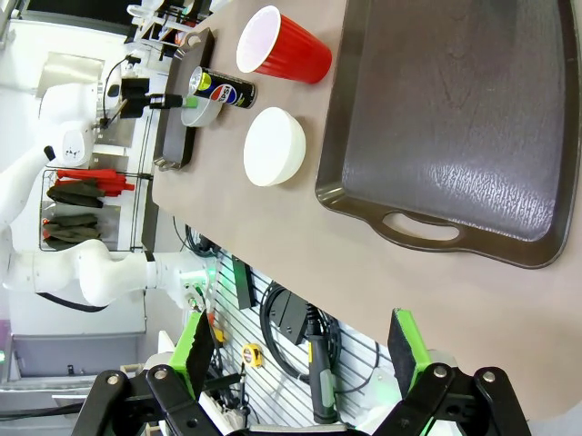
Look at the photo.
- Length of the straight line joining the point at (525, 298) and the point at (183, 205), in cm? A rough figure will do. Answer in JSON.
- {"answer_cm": 77}
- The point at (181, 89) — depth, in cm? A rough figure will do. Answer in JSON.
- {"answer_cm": 90}
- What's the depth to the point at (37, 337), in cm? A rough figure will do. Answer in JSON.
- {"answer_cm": 367}
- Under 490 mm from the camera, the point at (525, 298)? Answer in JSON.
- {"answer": true}
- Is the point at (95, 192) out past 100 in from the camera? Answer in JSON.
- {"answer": true}
